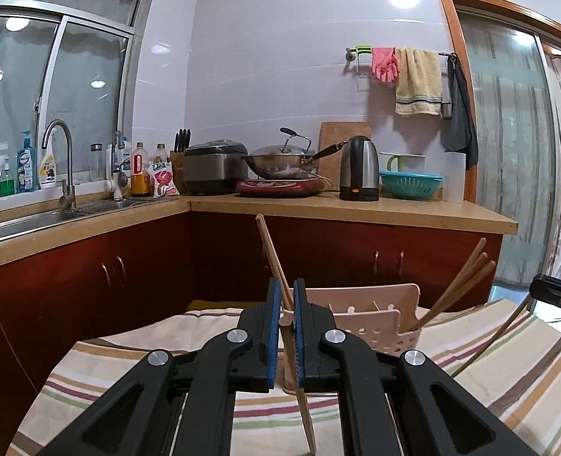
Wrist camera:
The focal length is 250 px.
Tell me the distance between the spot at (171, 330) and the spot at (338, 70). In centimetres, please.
135.4 cm
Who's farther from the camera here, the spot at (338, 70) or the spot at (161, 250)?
The spot at (338, 70)
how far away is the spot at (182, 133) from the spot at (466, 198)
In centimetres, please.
147.5 cm
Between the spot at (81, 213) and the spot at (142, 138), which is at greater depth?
The spot at (142, 138)
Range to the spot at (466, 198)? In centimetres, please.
99.9 cm
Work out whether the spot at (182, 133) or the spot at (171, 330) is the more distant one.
The spot at (182, 133)
